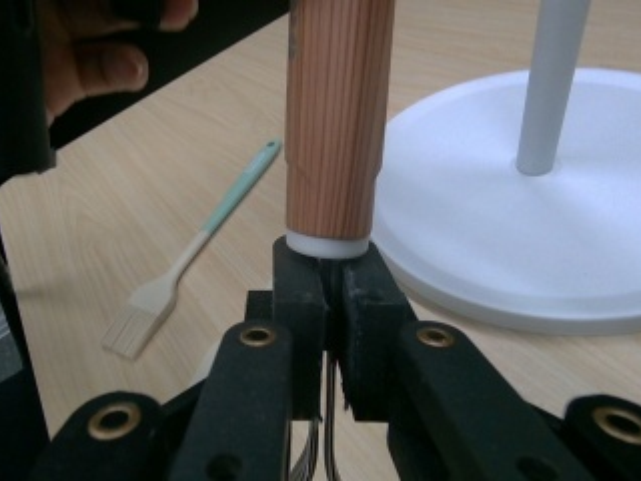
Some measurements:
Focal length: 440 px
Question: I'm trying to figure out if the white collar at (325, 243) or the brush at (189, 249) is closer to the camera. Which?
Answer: the white collar

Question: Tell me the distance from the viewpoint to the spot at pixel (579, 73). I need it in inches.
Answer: about 12.2 inches

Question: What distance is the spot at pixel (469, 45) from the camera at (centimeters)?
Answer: about 39.3 centimeters

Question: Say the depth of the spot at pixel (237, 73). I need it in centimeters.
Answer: about 47.9 centimeters

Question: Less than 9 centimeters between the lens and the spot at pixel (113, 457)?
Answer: yes

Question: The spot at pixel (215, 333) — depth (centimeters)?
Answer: about 24.5 centimeters

